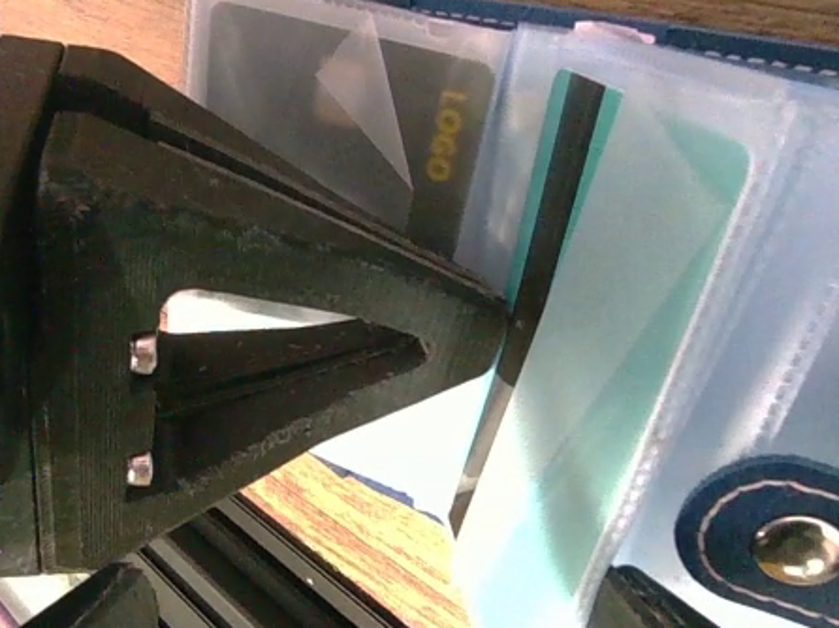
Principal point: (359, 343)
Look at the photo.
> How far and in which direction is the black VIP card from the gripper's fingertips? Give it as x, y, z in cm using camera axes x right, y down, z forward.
-1.8, -8.7, 3.8
